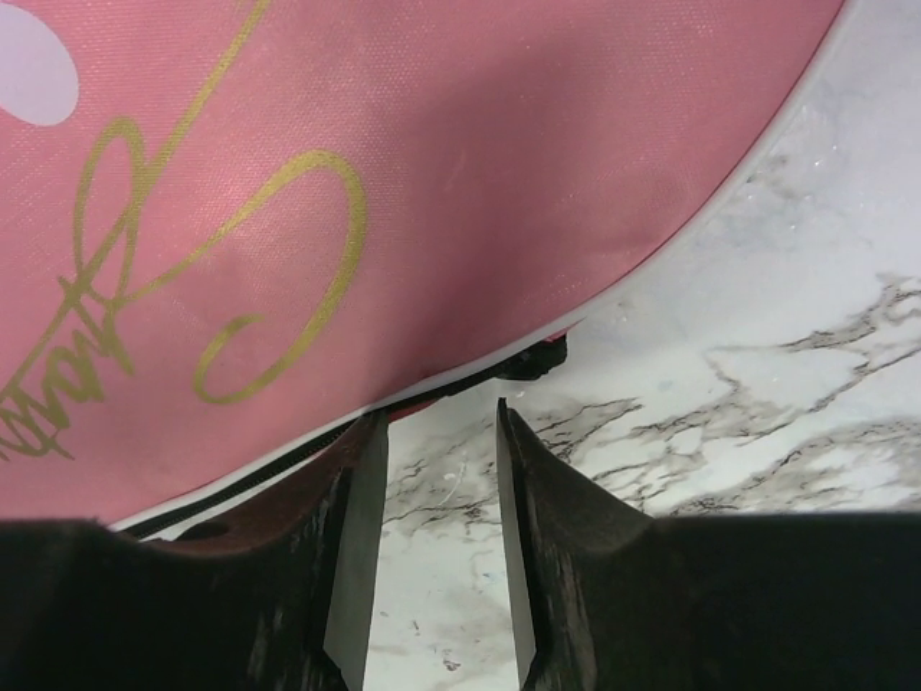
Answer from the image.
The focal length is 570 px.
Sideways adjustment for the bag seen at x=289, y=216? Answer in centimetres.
3.1 cm left

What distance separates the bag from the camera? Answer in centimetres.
12.0 cm

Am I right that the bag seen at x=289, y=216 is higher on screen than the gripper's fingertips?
yes

